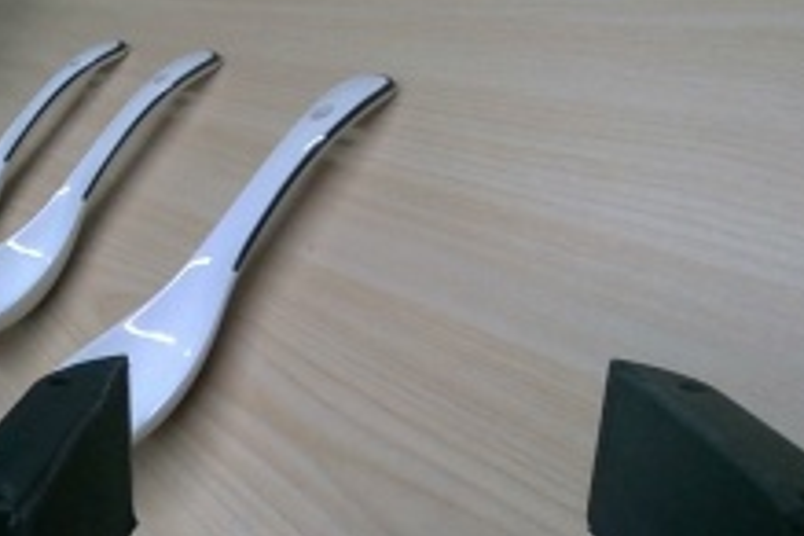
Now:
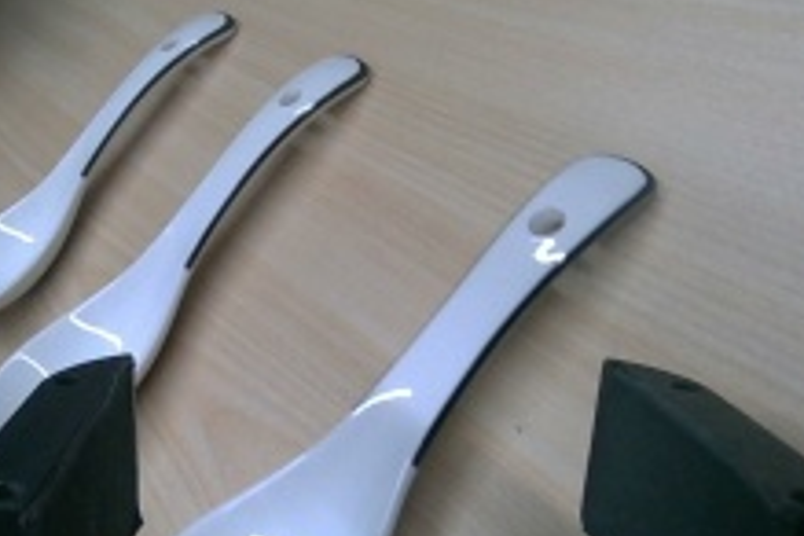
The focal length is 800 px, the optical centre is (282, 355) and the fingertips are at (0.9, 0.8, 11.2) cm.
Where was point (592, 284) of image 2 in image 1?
[357, 153]
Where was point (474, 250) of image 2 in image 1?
[275, 143]
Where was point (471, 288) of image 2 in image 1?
[269, 165]
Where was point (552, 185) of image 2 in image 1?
[327, 93]
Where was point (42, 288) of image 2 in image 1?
out of view
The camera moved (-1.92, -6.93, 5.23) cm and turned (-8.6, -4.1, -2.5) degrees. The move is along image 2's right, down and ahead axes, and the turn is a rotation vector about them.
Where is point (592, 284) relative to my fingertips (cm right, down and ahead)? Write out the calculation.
In image 1: (357, 153)
Lens distortion: small
Corrected for the turn = (357, 153) rotated by (8.6, 4.1, 2.5) degrees = (433, 21)
Parallax in y = 21 - 284 = -263 px
Pixels from centre = 21 - 355 = -334 px
Depth = (focal length × move down - pixels from centre × move ahead) / parallax = (800 × (-6.93) - (-334) × 5.23) / (-263) = (-5544 - (-1746.82)) / (-263) = -3797.18 / (-263) = 14.4 cm
Right of the camera = (x - centre x) × depth / focal length = (592 - 282) × 14.4 / 800 = 5.6 cm
Down from the camera = (y - centre y) × depth / focal length = (284 - 355) × 14.4 / 800 = -1.3 cm
Offset = (right, down, depth) - fingertips = (5.6, -1.3, 14.4) - (0.9, 0.8, 11.2) = (4.7, -2.1, 3.2) cm
Is that point where the fingertips would close? no
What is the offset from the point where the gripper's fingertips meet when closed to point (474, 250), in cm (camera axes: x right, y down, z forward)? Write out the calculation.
In image 1: (275, 143)
Lens distortion: small
Corrected for the turn = (275, 143) rotated by (8.6, 4.1, 2.5) degrees = (346, 9)
Parallax in y = 9 - 250 = -241 px
Pixels from centre = 9 - 355 = -346 px
Depth = (focal length × move down - pixels from centre × move ahead) / parallax = (800 × (-6.93) - (-346) × 5.23) / (-241) = (-5544 - (-1809.58)) / (-241) = -3734.42 / (-241) = 15.5 cm
Right of the camera = (x - centre x) × depth / focal length = (474 - 282) × 15.5 / 800 = 3.7 cm
Down from the camera = (y - centre y) × depth / focal length = (250 - 355) × 15.5 / 800 = -2.0 cm
Offset = (right, down, depth) - fingertips = (3.7, -2.0, 15.5) - (0.9, 0.8, 11.2) = (2.8, -2.8, 4.3) cm
Is that point where the fingertips would close? no
